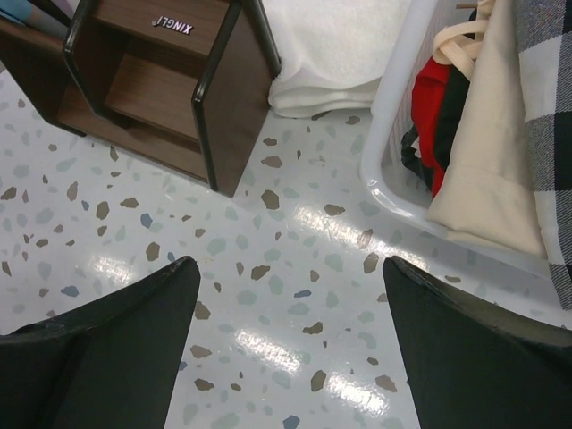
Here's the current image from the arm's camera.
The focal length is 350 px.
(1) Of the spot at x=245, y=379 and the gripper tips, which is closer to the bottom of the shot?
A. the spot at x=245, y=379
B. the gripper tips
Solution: A. the spot at x=245, y=379
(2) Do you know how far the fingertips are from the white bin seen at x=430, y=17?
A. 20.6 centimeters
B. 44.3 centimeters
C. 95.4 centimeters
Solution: A. 20.6 centimeters
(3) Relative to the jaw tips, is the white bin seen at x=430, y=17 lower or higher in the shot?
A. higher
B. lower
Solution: A. higher
